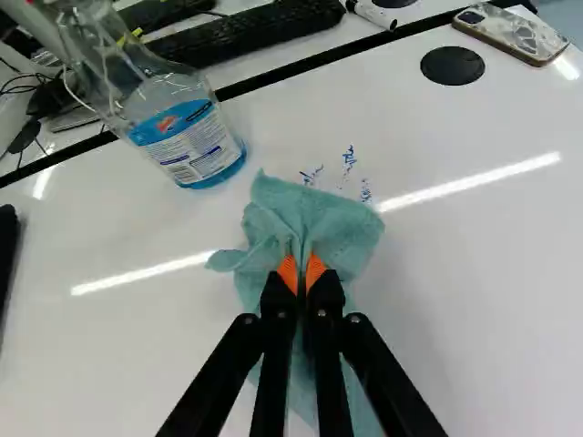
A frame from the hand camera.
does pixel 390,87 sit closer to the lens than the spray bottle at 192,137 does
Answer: no
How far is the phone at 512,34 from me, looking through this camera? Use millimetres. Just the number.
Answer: 315
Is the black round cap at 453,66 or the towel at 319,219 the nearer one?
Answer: towel
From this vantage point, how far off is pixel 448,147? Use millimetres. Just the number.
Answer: 278
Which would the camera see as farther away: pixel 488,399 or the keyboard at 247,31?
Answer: keyboard at 247,31
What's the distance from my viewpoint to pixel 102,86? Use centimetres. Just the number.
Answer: 18.6
